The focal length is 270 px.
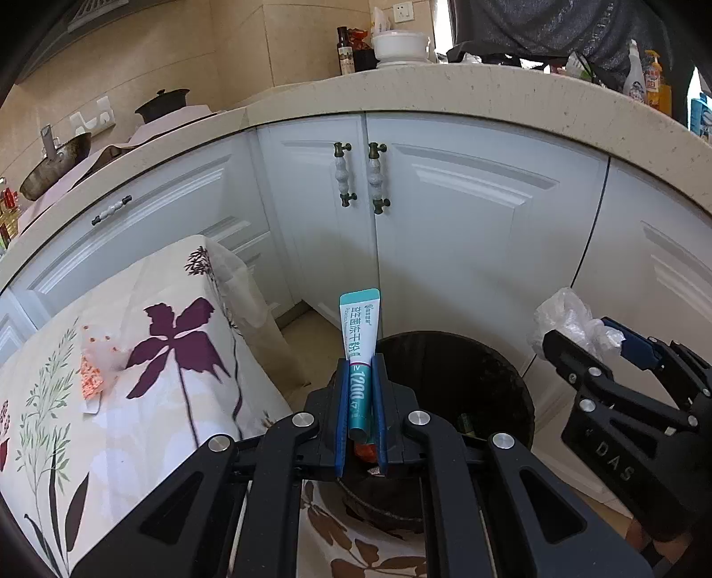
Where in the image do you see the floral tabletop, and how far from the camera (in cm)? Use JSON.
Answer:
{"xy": [133, 355], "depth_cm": 17.8}

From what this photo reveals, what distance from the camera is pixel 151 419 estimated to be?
13.3 centimetres

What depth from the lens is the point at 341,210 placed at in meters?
0.529

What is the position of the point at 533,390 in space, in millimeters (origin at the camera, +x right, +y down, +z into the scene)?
(305, 161, 390)

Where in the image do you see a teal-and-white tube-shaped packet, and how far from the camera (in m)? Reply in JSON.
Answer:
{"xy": [359, 329], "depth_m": 0.138}

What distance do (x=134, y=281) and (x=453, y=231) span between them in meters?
0.457

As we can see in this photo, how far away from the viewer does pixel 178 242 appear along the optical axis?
34.4 centimetres

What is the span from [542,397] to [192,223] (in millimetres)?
865

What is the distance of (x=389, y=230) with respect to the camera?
0.466 meters

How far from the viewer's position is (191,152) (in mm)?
499

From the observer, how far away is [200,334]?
0.195 metres

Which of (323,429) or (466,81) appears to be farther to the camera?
(466,81)

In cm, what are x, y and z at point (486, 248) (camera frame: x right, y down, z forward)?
(17.3, -6.8, 34.0)

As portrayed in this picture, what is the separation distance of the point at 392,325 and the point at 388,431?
0.559 metres

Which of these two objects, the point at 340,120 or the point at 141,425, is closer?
the point at 141,425

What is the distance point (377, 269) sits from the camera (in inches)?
21.78

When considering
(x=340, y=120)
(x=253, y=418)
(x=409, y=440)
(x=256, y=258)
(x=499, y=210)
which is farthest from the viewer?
(x=256, y=258)

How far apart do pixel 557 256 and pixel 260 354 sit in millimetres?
533

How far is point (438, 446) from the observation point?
0.216 feet
